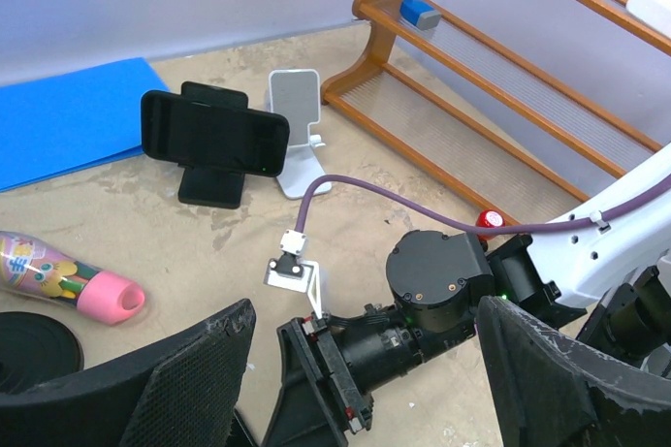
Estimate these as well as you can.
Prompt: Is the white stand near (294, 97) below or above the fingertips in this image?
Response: above

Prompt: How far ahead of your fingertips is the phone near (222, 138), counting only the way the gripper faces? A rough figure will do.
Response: 0.31 metres

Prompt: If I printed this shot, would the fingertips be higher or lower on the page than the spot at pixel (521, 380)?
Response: higher

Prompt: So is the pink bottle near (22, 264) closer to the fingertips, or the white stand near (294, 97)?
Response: the pink bottle

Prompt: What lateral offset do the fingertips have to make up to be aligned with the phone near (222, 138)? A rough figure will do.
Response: 0.18 metres left

